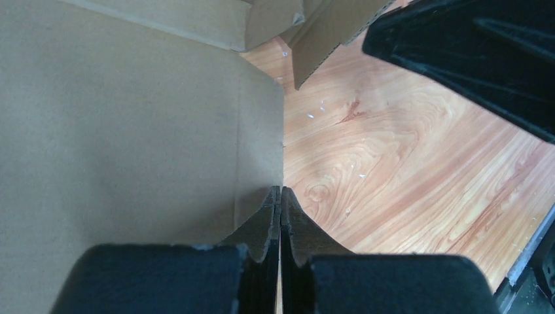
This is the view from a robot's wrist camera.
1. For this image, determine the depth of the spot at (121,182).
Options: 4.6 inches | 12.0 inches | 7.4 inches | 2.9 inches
4.6 inches
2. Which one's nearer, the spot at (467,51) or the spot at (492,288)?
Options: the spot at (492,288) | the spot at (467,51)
the spot at (467,51)
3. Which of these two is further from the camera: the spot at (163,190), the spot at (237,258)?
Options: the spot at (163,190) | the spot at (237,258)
the spot at (163,190)
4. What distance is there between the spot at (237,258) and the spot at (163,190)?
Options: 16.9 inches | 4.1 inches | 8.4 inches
4.1 inches
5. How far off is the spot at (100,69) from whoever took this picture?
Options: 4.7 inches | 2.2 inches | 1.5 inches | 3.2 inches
4.7 inches
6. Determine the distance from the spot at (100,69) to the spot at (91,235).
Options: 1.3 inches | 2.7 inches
2.7 inches
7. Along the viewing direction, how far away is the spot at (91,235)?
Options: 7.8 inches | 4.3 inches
4.3 inches
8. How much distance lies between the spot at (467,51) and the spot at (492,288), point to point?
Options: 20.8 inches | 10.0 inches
10.0 inches
